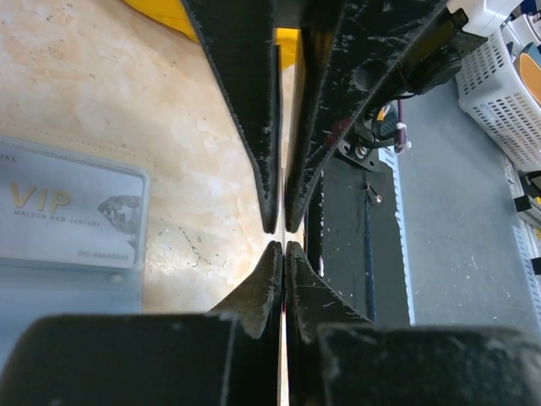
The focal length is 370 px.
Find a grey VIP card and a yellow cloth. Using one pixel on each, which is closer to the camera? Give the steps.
Grey VIP card: pixel (30, 203), depth ≈ 17.9 cm
Yellow cloth: pixel (172, 20), depth ≈ 27.8 cm
Compare the depths: 17.9 < 27.8
Answer: grey VIP card
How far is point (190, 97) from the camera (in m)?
0.28
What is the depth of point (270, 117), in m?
0.10
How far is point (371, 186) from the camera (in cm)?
39.2
